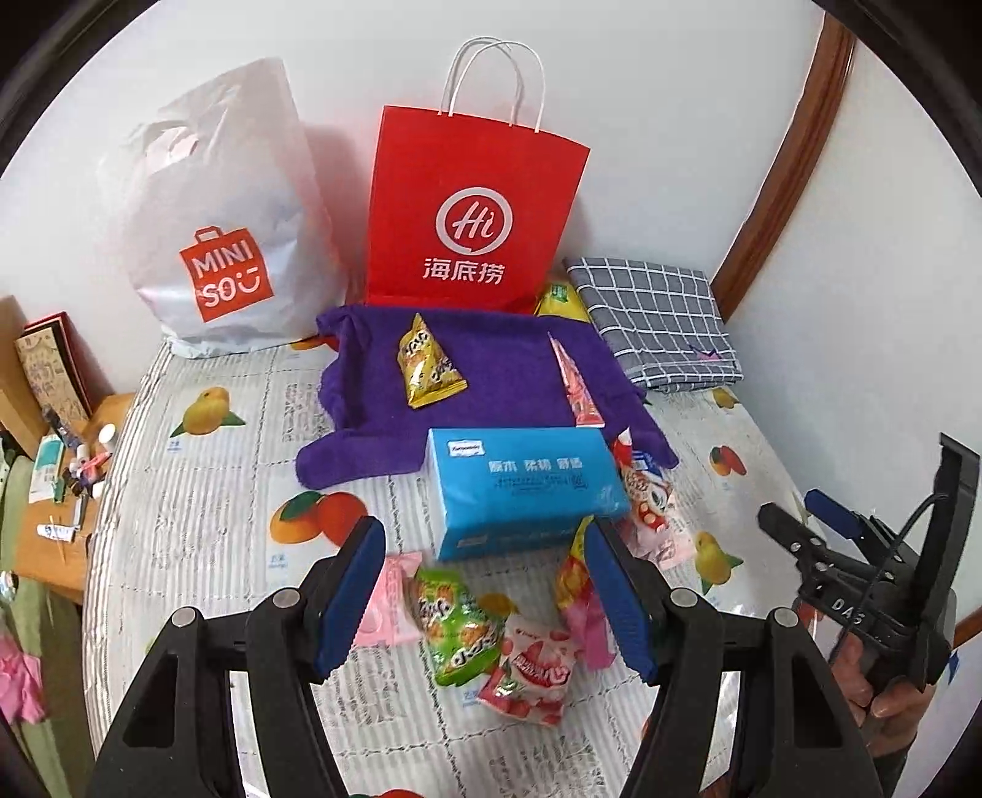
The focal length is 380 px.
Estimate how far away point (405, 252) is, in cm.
37.9
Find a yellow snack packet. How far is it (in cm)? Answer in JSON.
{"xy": [427, 366], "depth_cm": 36.5}
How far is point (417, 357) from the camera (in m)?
0.363
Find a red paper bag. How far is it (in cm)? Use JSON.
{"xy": [476, 212], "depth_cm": 35.7}
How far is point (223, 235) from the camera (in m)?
0.256
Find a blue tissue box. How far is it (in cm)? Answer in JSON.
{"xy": [522, 488], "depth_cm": 26.8}
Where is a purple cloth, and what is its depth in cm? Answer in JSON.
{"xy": [491, 375], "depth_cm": 43.1}
